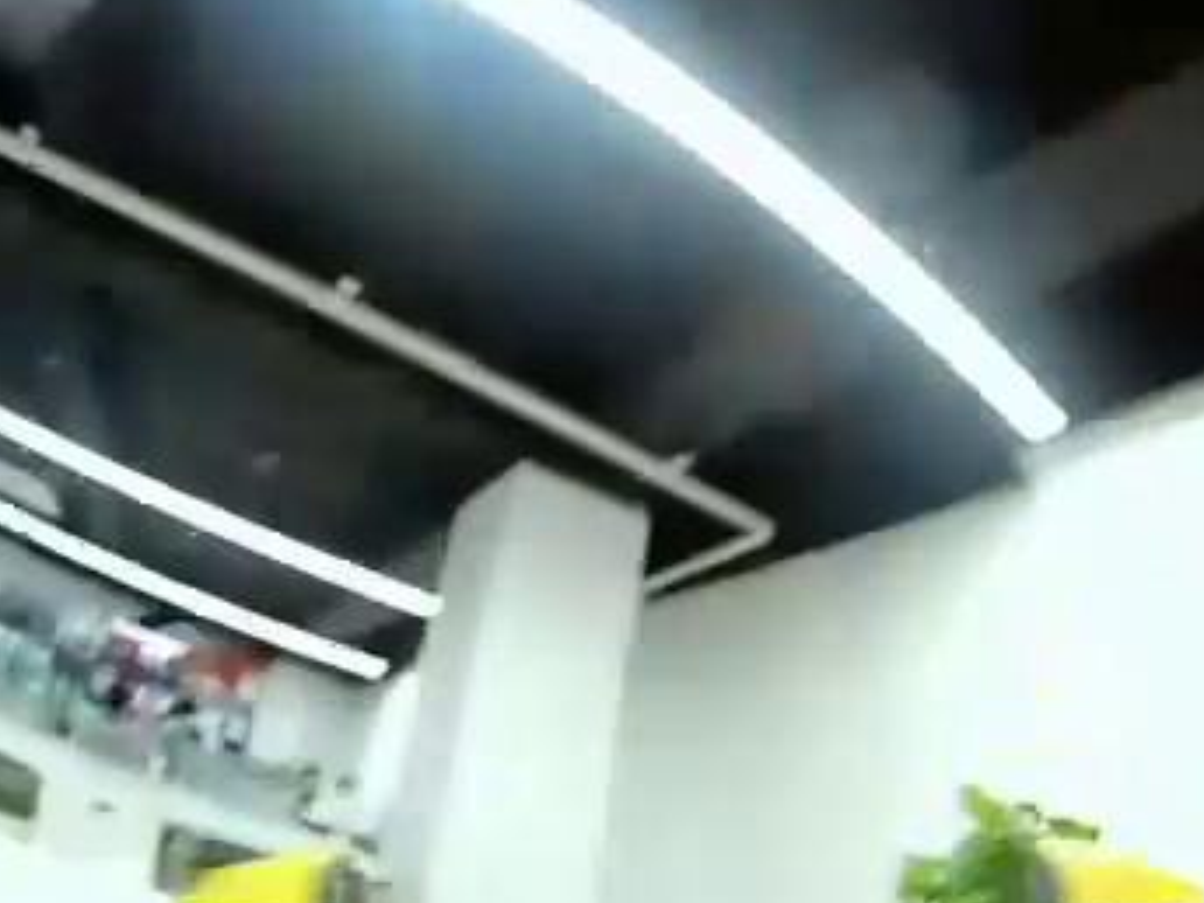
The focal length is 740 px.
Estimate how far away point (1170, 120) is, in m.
1.506
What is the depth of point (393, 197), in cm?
205.8
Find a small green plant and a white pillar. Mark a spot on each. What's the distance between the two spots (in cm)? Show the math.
Small green plant: pixel (992, 869), depth ≈ 90.4 cm
White pillar: pixel (516, 687), depth ≈ 274.3 cm
Difference across the image ≈ 107.4 cm
Depth difference = 274.3 - 90.4 = 183.9 cm
Straight-line distance = sqrt(difference across the image^2 + depth difference^2) = sqrt(107.4^2 + 183.9^2) = 213.0 cm
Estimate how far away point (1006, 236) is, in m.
1.952
